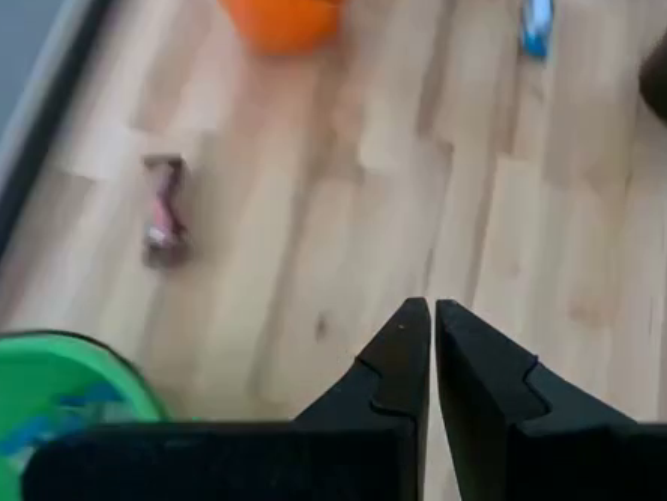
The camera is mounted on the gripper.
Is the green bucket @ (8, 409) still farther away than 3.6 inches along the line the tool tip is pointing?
yes
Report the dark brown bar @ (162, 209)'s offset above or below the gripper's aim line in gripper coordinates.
6.5 centimetres down
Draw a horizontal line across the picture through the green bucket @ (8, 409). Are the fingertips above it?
yes
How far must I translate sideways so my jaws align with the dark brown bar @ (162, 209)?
20.3 centimetres left
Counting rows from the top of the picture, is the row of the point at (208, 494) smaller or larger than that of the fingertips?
larger
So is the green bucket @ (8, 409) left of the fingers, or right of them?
left
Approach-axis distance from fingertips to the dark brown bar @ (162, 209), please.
about 29.7 centimetres
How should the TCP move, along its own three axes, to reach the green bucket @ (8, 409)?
26.8 centimetres left, 16.7 centimetres down, 16.8 centimetres forward
